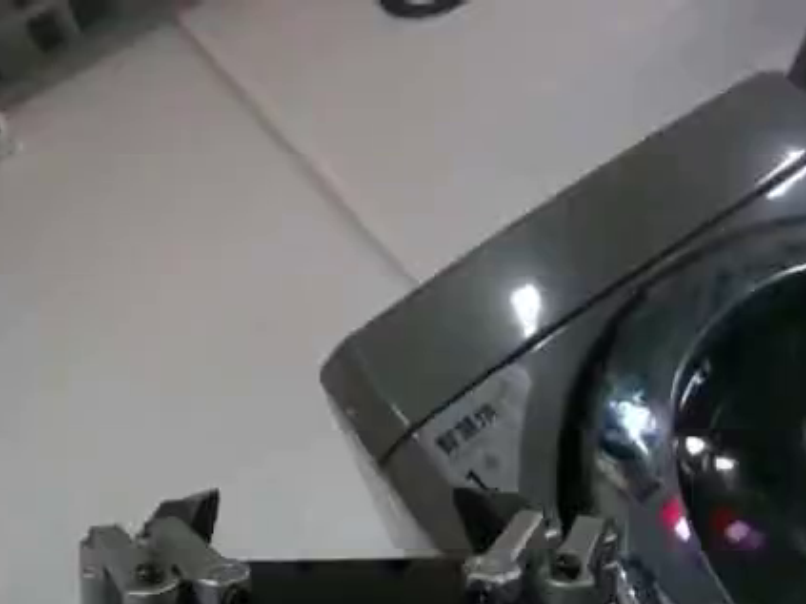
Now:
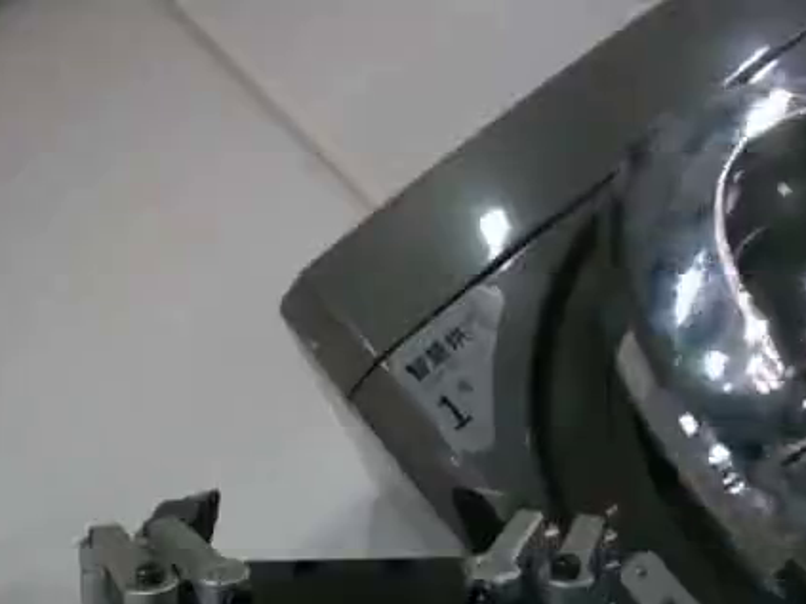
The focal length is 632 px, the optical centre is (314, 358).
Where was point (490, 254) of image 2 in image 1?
[524, 333]
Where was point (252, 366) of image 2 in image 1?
[284, 425]
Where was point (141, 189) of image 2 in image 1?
[189, 249]
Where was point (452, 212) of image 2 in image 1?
[487, 294]
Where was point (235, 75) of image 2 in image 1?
[285, 147]
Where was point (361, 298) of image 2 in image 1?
[396, 370]
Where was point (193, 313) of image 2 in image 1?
[230, 370]
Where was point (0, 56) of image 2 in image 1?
[69, 119]
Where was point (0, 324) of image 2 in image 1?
[46, 369]
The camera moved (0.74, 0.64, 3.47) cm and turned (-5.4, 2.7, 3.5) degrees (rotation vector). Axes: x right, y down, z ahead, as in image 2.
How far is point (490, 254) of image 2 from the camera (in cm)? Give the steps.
In image 1: (524, 333)
Lens distortion: small
Corrected for the turn = (524, 333) rotated by (5.4, -2.7, -3.5) degrees = (489, 262)
Shift in y = 262 − 254 = 8 px, too small to triangulate
Depth by eye ≈ 59.6 cm
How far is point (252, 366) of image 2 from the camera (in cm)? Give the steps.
In image 1: (284, 425)
Lens distortion: small
Corrected for the turn = (284, 425) rotated by (5.4, -2.7, -3.5) degrees = (257, 368)
Shift in x = 257 − 252 = 5 px, too small to triangulate
Depth by eye ≈ 147.7 cm
